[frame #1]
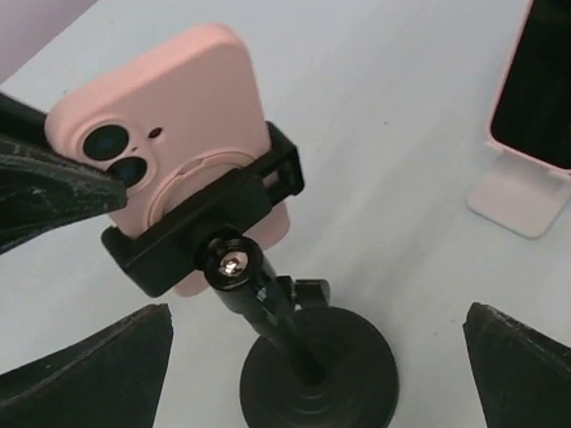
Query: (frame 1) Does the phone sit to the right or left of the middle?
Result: Left.
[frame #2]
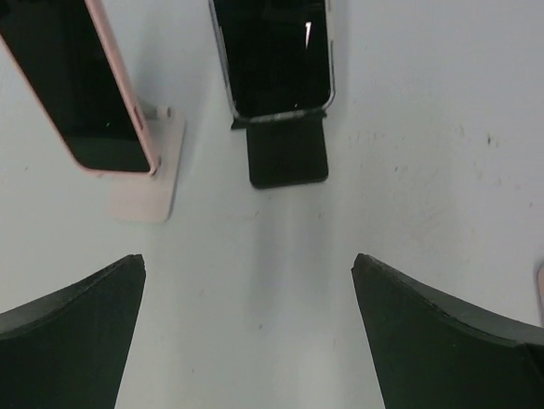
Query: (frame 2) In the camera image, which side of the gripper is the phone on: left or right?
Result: Left.
